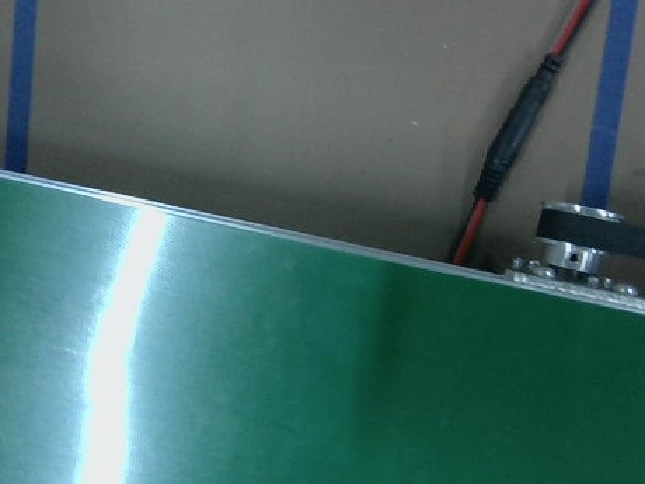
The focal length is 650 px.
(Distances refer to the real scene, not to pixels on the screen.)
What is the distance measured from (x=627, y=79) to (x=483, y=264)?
0.09m

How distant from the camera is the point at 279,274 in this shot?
20.4 centimetres

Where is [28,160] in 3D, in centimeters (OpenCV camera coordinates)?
(-12.7, -3.5, 28.3)

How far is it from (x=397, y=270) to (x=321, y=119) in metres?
0.09

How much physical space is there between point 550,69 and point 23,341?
21.9 centimetres

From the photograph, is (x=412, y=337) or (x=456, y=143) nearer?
(x=412, y=337)

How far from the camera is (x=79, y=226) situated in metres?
0.21

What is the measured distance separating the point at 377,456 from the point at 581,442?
6.3 cm

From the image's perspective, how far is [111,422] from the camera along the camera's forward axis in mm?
212

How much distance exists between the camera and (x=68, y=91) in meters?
0.28

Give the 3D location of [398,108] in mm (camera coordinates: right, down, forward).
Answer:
(31, -54, 266)

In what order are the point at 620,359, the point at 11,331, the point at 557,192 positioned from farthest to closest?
the point at 557,192
the point at 11,331
the point at 620,359

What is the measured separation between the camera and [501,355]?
7.78 inches

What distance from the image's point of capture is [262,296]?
0.20 meters

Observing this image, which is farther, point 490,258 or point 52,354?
point 490,258

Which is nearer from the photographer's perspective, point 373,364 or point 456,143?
point 373,364

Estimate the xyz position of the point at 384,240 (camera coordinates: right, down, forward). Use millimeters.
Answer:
(26, -1, 269)

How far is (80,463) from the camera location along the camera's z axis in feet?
0.70

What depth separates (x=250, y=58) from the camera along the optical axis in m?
0.27

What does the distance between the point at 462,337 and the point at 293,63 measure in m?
0.14

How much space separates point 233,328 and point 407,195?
100 mm

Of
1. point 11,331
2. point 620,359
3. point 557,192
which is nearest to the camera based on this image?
point 620,359

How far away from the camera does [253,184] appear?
0.898ft
